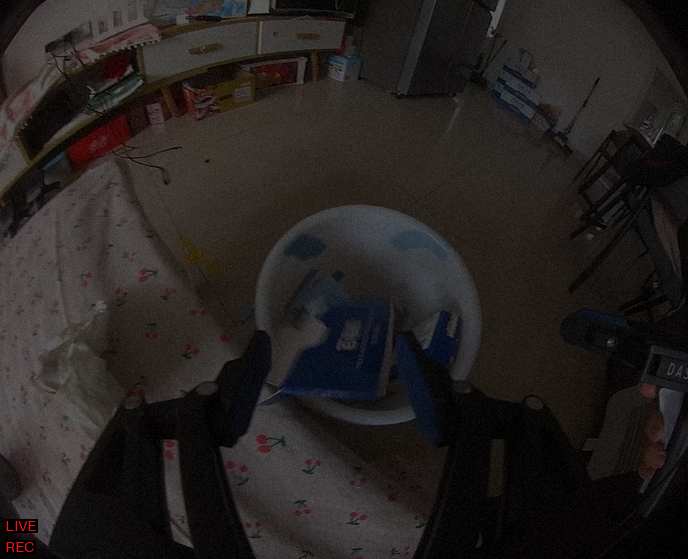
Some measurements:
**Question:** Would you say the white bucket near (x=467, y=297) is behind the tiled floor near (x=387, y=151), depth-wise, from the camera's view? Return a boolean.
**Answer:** False

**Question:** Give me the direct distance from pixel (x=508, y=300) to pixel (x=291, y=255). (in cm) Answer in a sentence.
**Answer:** Between pixel (x=508, y=300) and pixel (x=291, y=255), the distance is 65.4 cm.

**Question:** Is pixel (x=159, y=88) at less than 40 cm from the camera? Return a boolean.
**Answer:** False

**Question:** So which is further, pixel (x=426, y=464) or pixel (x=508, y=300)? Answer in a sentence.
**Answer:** Of pixel (x=426, y=464) and pixel (x=508, y=300), the one with the larger depth is pixel (x=508, y=300).

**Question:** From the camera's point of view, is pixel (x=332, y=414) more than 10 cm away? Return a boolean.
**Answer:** True

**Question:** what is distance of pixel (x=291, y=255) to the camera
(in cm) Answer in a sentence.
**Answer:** Pixel (x=291, y=255) lies at roughly 22.3 cm from the camera.

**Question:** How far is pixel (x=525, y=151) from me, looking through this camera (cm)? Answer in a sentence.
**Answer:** The camera sees pixel (x=525, y=151) at a depth of 126.9 cm.

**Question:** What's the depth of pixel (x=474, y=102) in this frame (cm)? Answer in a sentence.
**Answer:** Pixel (x=474, y=102) lies at roughly 156.2 cm from the camera.

